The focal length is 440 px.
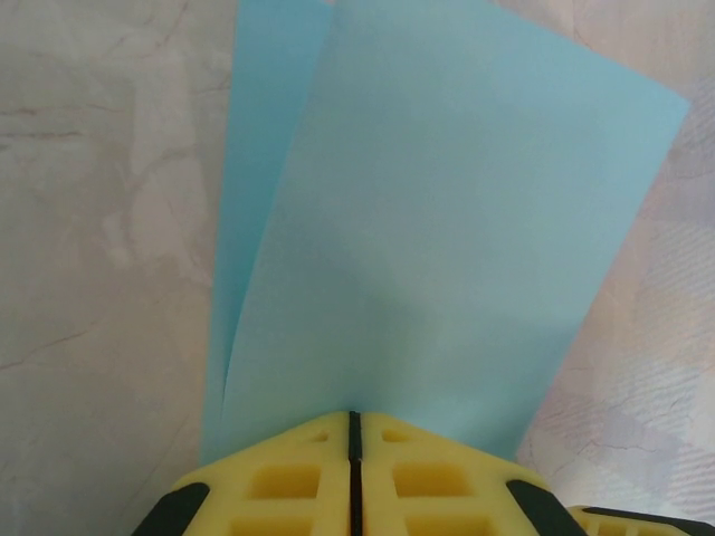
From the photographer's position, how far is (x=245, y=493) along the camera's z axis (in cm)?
6.2

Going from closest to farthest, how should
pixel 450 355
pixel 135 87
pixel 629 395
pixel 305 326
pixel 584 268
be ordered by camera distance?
pixel 135 87, pixel 305 326, pixel 450 355, pixel 584 268, pixel 629 395

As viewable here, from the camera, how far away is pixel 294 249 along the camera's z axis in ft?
0.27

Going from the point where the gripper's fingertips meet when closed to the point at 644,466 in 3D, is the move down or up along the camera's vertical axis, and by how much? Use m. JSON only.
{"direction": "down", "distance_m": 0.069}

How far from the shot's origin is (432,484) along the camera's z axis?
71 millimetres

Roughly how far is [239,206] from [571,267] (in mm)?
102

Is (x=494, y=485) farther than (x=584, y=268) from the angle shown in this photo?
No

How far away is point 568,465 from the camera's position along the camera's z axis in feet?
0.56

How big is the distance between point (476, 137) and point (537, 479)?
6.9cm

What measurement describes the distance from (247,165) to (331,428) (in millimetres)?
49

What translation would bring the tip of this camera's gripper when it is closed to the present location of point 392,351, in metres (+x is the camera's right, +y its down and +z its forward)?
(0.008, -0.017, 0.004)

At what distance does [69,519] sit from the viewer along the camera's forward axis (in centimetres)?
6.5

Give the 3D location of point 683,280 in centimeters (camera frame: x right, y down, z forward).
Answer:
(15.4, 0.5, 20.1)

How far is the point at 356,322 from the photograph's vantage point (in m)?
0.09

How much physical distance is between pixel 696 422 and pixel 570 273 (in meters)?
0.23

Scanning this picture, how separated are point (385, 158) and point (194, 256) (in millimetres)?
42

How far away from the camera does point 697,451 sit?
0.29 meters

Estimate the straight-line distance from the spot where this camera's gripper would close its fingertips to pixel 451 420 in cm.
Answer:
3.1

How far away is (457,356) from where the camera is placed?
107 mm

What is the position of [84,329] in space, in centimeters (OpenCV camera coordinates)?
(-3.7, 0.8, 6.1)

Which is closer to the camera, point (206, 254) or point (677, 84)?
point (206, 254)

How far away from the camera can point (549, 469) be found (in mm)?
160

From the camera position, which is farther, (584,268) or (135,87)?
(584,268)

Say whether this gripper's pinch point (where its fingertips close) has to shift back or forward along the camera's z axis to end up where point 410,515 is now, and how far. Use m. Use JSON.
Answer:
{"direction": "back", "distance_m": 0.036}

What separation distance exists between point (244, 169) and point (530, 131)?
2.88 inches

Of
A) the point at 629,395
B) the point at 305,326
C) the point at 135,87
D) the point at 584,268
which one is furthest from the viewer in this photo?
the point at 629,395

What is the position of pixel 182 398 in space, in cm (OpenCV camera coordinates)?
(-2.7, 2.1, 7.1)
